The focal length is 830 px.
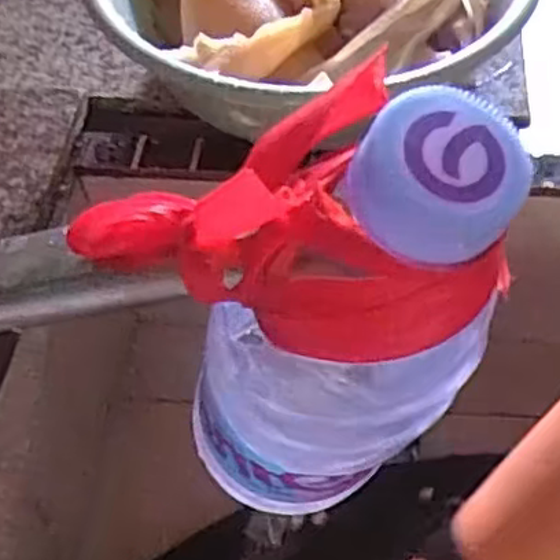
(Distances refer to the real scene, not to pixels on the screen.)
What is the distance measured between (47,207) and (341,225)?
42.7cm

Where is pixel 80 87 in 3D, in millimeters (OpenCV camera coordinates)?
(-144, -141, 621)

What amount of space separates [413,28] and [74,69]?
25.8 cm

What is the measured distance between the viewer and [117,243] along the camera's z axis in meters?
0.189

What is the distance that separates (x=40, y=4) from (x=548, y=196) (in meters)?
0.429

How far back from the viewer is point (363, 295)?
163 mm

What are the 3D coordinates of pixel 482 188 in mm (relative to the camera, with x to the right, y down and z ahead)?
(36, -16, 144)

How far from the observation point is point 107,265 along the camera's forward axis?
0.637ft

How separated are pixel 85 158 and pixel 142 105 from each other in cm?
5.9

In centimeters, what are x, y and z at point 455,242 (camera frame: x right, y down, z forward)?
(3.1, -0.7, 14.7)

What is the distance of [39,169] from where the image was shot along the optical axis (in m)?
0.568

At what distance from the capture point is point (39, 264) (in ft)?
0.665

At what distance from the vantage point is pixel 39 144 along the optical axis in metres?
0.580

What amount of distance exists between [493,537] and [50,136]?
406 mm

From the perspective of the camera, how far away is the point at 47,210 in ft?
1.821

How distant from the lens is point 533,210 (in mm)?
566

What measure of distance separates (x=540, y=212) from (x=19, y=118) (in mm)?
367

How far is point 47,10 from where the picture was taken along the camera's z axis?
0.677 m
